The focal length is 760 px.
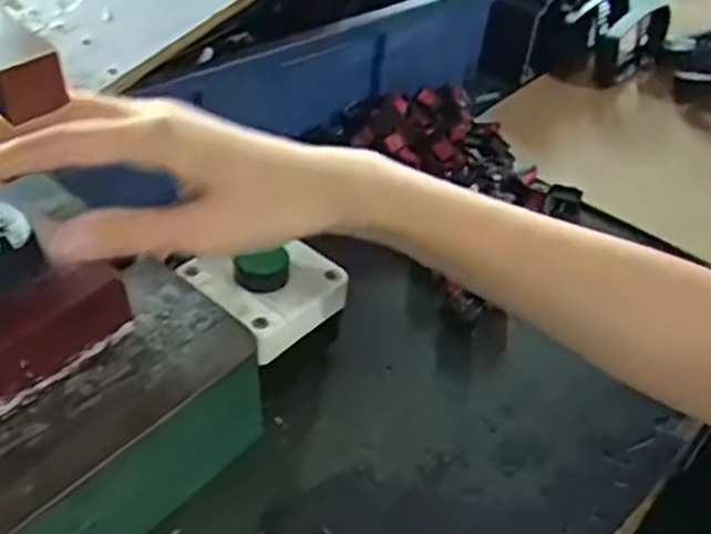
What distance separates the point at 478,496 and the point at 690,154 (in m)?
0.35

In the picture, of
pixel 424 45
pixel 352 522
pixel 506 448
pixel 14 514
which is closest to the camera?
pixel 14 514

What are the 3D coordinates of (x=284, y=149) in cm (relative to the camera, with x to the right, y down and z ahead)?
(-2.9, -4.8, 30.8)

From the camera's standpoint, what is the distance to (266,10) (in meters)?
0.50

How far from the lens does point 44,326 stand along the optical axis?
30.6 centimetres

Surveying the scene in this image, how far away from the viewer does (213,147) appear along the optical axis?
0.30 metres

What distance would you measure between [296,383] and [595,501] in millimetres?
160

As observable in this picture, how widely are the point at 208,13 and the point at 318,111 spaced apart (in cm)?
16.3

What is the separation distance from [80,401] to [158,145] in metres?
0.11

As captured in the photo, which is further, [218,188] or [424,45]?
[424,45]

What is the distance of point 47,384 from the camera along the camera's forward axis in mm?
318

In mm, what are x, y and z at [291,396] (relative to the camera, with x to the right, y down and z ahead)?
(-34, 68, 399)

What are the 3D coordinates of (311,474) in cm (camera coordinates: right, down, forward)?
(-2.1, 10.1, 37.0)

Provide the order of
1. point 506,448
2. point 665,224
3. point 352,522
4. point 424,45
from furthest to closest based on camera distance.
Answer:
point 665,224
point 424,45
point 506,448
point 352,522

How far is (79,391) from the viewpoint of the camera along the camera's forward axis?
31.9 cm

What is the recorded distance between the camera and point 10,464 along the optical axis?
0.29m

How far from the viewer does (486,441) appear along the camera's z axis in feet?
1.29

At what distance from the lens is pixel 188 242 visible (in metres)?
0.31

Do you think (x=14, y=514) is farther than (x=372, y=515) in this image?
No

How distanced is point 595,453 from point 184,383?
20.9 centimetres

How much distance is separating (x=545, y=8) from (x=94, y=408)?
1.547ft

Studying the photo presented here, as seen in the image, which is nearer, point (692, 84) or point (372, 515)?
point (372, 515)

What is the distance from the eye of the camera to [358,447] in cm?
38.1
